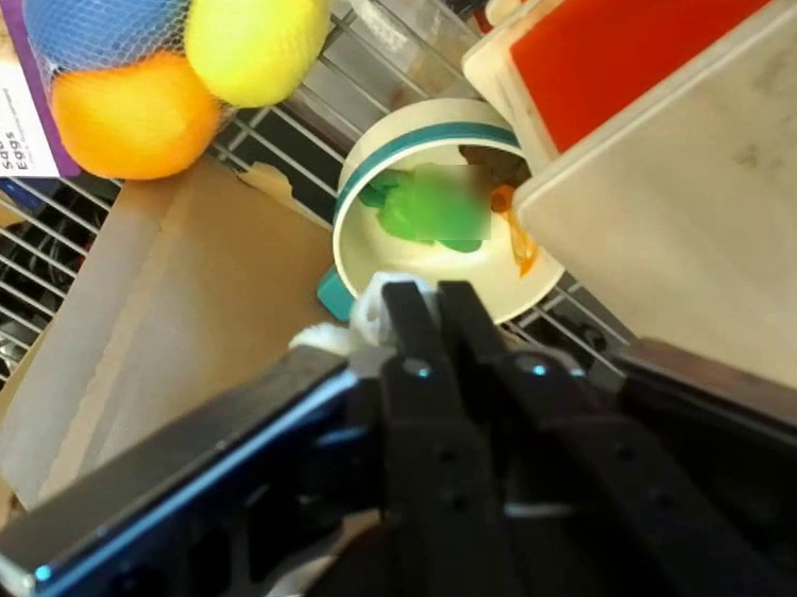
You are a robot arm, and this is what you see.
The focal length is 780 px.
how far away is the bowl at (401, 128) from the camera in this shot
approximately 391 millimeters
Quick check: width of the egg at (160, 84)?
approximately 83 millimeters
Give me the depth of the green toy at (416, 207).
approximately 424 millimeters
